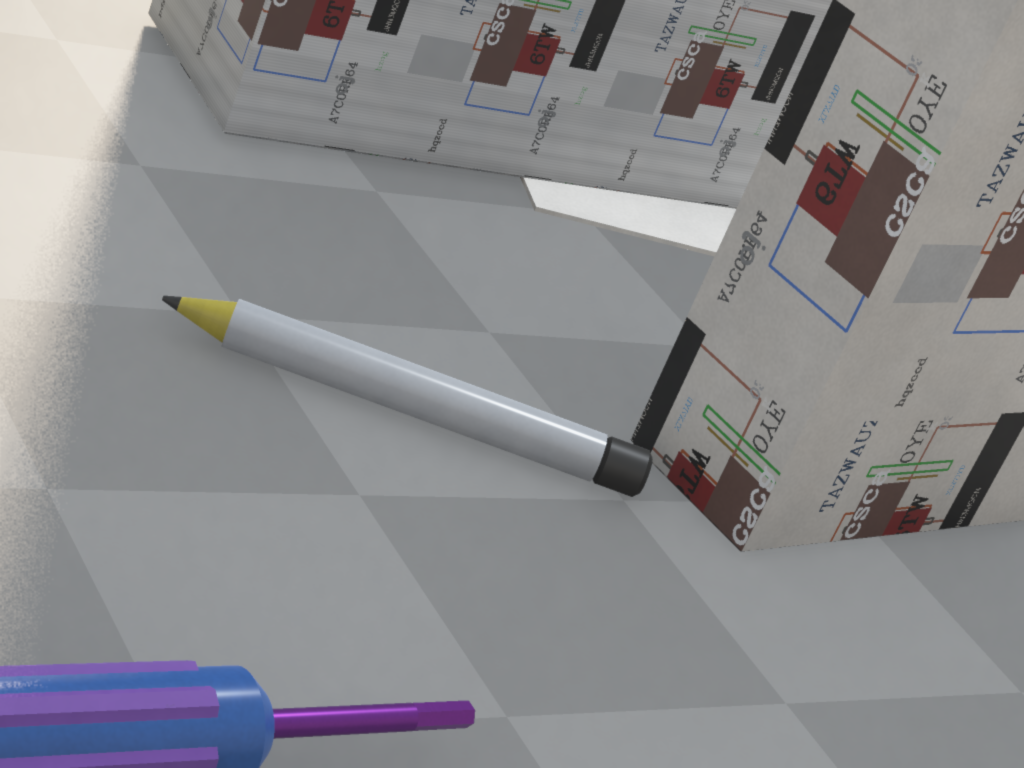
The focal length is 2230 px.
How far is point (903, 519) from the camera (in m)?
0.440
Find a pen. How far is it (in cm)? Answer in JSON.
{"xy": [420, 392], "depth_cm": 40.7}
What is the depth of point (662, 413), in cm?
42.8
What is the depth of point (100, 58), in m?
0.501
